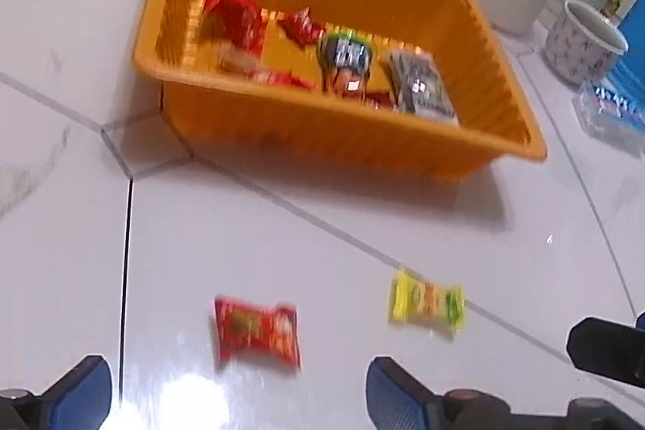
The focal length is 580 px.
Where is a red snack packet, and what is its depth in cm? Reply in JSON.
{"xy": [259, 333], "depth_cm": 28.4}
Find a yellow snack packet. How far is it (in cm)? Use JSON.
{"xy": [424, 303], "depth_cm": 32.4}
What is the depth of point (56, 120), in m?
0.360
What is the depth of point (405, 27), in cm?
48.7
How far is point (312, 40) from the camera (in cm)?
45.3
